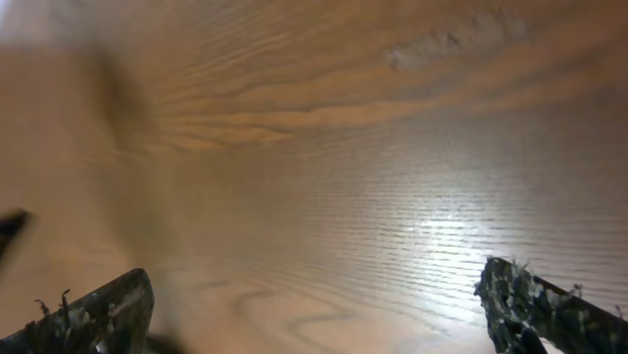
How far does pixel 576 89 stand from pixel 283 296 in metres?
0.33

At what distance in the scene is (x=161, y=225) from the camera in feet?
1.70

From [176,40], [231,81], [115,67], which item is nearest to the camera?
[231,81]

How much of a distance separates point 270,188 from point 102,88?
355mm

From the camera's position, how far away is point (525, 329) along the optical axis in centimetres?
7.8

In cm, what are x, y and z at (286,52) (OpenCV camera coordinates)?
(-2.3, -10.6, 27.8)

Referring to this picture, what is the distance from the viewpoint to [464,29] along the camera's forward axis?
0.650 feet

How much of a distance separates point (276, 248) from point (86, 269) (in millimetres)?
788

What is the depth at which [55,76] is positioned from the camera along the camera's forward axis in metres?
0.60

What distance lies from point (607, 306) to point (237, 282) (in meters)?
0.37

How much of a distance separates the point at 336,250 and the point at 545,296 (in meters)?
0.25

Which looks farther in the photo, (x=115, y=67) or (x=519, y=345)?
(x=115, y=67)

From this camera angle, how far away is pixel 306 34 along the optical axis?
262 mm

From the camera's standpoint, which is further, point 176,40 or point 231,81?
point 176,40

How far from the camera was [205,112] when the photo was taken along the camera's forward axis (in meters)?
0.37

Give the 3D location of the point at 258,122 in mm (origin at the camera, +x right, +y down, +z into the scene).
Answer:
(-55, -53, 323)

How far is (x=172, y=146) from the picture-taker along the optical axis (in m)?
0.43

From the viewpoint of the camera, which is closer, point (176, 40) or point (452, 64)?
point (452, 64)

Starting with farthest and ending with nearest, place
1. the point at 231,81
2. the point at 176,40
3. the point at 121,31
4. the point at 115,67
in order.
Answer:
the point at 115,67
the point at 121,31
the point at 176,40
the point at 231,81

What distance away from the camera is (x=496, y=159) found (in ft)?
0.69

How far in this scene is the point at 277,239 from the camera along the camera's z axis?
1.177 ft

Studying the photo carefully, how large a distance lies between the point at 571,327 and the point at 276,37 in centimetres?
27.5

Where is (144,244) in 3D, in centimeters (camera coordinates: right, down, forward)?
(-30.7, 12.1, 58.3)
